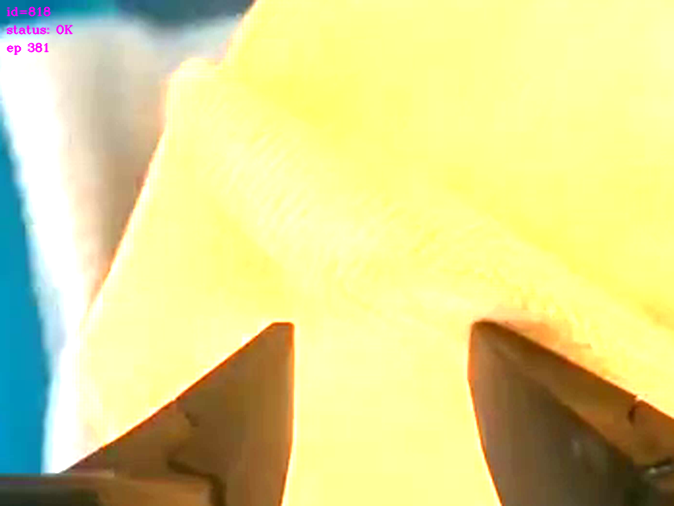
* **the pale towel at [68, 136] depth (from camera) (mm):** 139
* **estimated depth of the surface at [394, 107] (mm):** 111
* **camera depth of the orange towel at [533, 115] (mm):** 105
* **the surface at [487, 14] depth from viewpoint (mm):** 106
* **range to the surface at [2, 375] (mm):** 194
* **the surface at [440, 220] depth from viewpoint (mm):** 98
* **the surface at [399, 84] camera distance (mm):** 110
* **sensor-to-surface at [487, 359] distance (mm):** 96
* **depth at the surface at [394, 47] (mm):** 111
